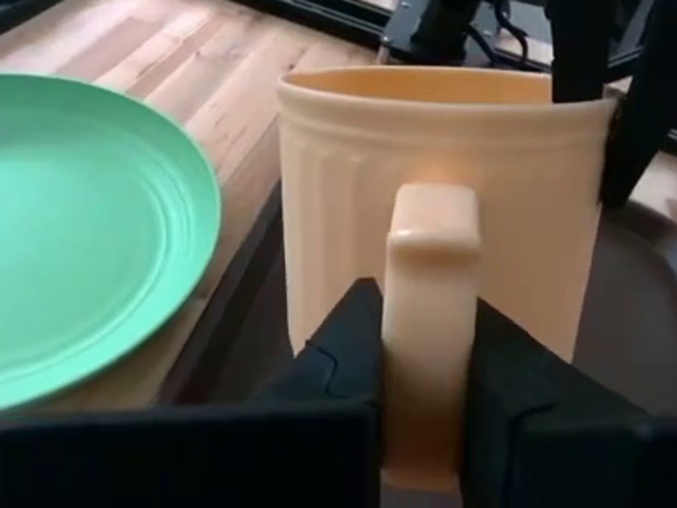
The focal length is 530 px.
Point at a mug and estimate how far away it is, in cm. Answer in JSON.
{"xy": [445, 230], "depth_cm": 8.1}
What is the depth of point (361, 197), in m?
0.111
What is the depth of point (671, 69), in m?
0.108
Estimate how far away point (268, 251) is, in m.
0.359
